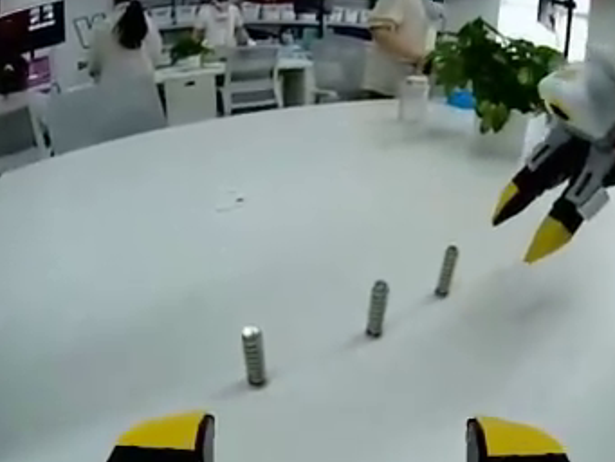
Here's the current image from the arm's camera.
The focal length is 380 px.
> Which is closer to the camera if you compare the spot at (505, 230) and the spot at (303, 329)?
spot at (303, 329)
> Which is closer to the camera if you compare the spot at (462, 403) and the spot at (440, 157)?
spot at (462, 403)
> Which is closer to the camera if you compare the spot at (350, 53) and the spot at (62, 150)?
spot at (62, 150)
> Depth of the spot at (45, 222) from the viewer (centimetres)?
55
